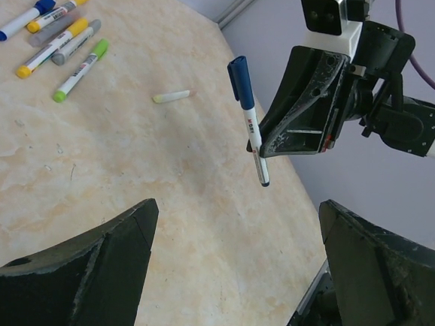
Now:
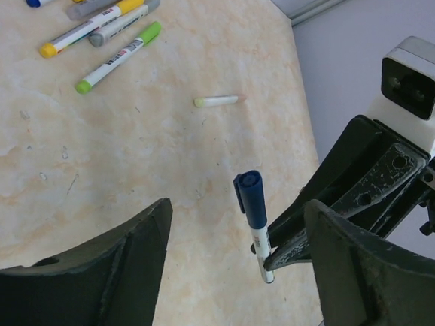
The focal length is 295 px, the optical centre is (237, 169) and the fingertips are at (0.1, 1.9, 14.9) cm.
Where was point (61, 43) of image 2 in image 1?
[32, 64]
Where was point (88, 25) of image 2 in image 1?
[49, 48]
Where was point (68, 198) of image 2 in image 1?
[72, 183]
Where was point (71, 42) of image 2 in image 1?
[39, 63]
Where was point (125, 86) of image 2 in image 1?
[92, 92]
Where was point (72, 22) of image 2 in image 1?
[34, 48]
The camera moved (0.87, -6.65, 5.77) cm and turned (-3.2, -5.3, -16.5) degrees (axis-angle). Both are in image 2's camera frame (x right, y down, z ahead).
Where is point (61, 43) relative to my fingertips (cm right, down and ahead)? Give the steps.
In image 1: (32, 64)
Lens distortion: small
Corrected for the turn = (32, 64) rotated by (3.2, 5.3, 16.5) degrees = (104, 2)
Parallax in x = 104 − 61 = 43 px
Pixels from centre = 104 − 237 = -133 px
Depth = (focal length × move right − pixels from centre × move ahead) / parallax = (295 × 0.87 − (-133) × 5.77) / 43 = (256.65 − (-767.41)) / 43 = 1024.06 / 43 = 23.8 cm
Right of the camera ≈ -14.4 cm
Down from the camera ≈ -10.3 cm
From the fingertips = (right, down, depth) − fingertips = (-14.4, -10.3, 23.8) − (0.1, 1.9, 14.9) = (-14.5, -12.2, 8.9) cm
Would the fingertips close on that exact spot? no
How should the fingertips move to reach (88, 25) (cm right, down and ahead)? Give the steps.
In image 1: (49, 48)
Lens distortion: small
Corrected for the turn = (49, 48) rotated by (3.2, 5.3, 16.5) degrees = (123, -10)
Parallax in x = 123 − 88 = 35 px
Pixels from centre = 123 − 237 = -114 px
Depth = (focal length × move right − pixels from centre × move ahead) / parallax = (295 × 0.87 − (-114) × 5.77) / 35 = (256.65 − (-657.78)) / 35 = 914.43 / 35 = 26.1 cm
Right of the camera ≈ -13.3 cm
Down from the camera ≈ -13.0 cm
From the fingertips = (right, down, depth) − fingertips = (-13.3, -13.0, 26.1) − (0.1, 1.9, 14.9) = (-13.4, -14.9, 11.2) cm
Would the fingertips close on that exact spot? no
